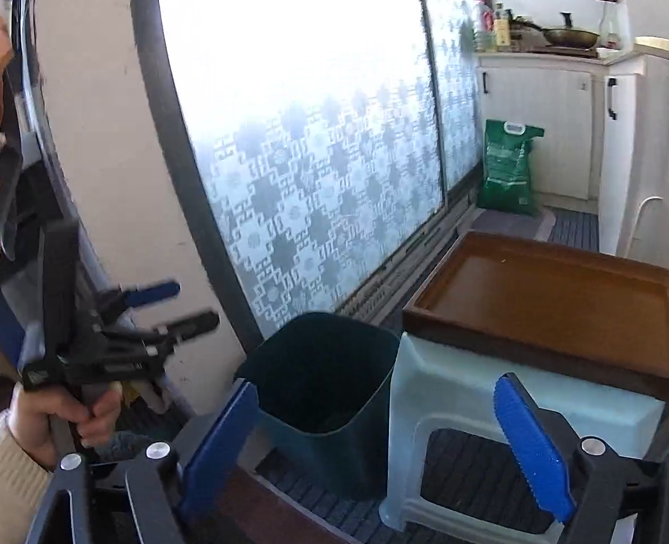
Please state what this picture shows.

The picture shows a brown tray on a pale stool beside a dark open bin, with gripper jaws in the foreground and a kitchen area behind.

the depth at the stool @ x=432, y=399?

about 27.8 cm

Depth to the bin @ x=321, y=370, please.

about 66.3 cm

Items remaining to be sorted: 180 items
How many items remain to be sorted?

180 items

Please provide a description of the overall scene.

The scene is an indoor space with patterned frosted glass panels along one side and white kitchen cabinets in the background. A pale plastic stool holding an empty brown tray stands next to a dark bin, and a green bag rests on the floor by the cabinets. A hand holding a black gripper with a blue fingertip is visible on the left, and two blue-padded jaws extend into the foreground.

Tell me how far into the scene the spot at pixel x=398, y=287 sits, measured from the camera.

about 102.2 cm

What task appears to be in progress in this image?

A person appears to be operating hand-held grippers near a stool and a bin, although the exact task is not clear.

